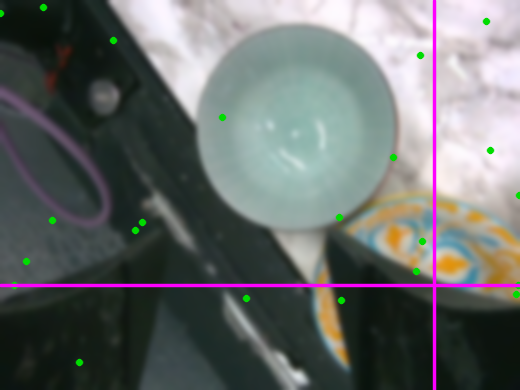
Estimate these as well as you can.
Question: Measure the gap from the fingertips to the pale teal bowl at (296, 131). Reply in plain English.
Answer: Distance from the fingertips to the pale teal bowl at (296, 131): 0.100 m.

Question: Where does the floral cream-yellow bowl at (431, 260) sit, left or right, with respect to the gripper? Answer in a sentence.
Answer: Horizontally, the floral cream-yellow bowl at (431, 260) is offset from the gripper to the right.

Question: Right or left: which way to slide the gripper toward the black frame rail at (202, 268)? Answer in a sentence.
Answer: To grasp the black frame rail at (202, 268), the jaws have to slide left.

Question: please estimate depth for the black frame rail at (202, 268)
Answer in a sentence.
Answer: The black frame rail at (202, 268) lies at roughly 0.284 m from the camera.

